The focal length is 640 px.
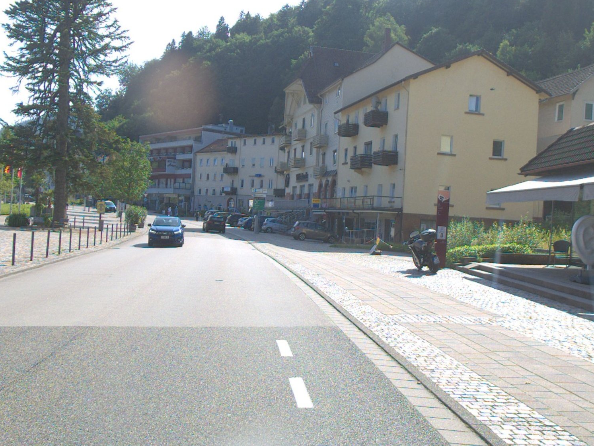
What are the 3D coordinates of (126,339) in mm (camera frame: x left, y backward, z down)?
(2164, -8122, 1416)

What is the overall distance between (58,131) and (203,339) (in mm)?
37986

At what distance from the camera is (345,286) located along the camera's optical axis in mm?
15652

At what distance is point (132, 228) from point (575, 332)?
140ft

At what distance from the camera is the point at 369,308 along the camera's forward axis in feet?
38.1

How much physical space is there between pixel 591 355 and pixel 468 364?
76.1 inches

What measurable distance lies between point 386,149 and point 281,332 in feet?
148

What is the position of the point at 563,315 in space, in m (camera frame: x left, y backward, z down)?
(-4.84, -11.81, 1.59)

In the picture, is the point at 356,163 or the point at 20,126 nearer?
the point at 20,126

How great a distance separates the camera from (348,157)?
62.3 meters

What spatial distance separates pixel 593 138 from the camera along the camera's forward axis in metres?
19.5

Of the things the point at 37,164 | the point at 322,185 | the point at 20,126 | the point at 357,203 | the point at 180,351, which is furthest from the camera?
the point at 322,185

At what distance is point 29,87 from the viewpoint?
1556 inches

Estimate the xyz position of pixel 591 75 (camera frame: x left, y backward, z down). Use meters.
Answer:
(-25.11, -55.47, -11.96)

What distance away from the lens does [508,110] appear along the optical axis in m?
51.2

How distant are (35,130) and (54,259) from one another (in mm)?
23304

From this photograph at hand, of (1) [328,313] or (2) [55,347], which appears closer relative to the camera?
(2) [55,347]

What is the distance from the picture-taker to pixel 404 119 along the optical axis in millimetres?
49726

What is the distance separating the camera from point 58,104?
43.9 meters

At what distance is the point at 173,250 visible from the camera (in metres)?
30.3

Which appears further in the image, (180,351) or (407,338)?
(407,338)

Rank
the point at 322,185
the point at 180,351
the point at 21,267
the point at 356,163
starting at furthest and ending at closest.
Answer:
the point at 322,185, the point at 356,163, the point at 21,267, the point at 180,351

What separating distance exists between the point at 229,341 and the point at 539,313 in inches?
254
